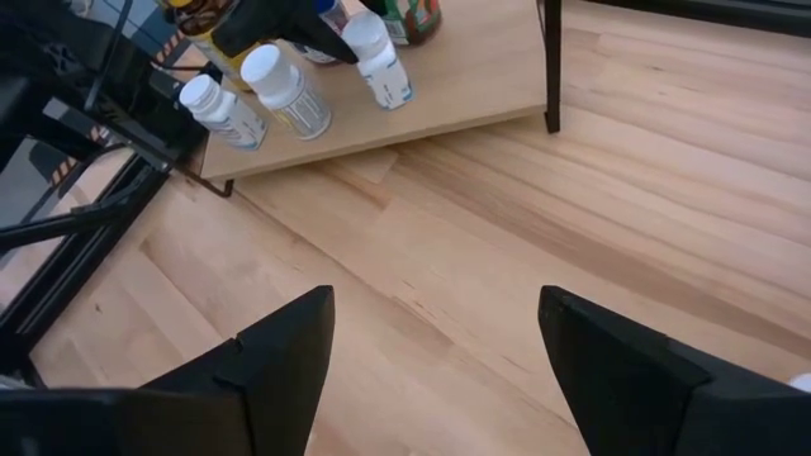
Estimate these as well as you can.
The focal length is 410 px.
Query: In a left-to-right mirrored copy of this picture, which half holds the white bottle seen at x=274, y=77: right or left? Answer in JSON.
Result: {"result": "right"}
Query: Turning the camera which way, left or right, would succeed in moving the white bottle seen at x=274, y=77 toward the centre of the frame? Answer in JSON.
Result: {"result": "left"}
